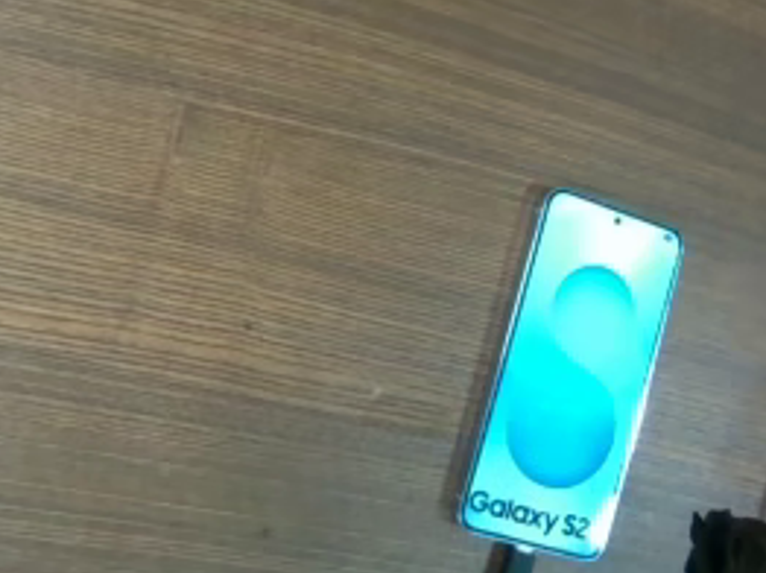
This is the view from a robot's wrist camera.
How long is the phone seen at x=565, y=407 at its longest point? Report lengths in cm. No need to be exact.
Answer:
15 cm
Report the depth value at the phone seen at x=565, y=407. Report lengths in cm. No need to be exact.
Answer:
39 cm
